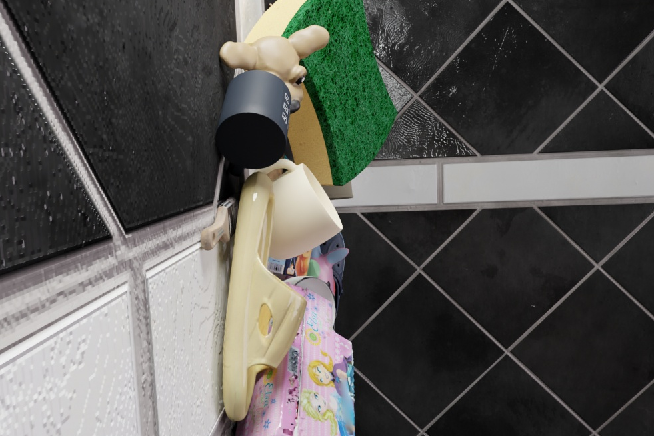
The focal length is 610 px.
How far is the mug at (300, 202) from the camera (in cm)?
74.5
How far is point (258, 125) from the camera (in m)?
0.61
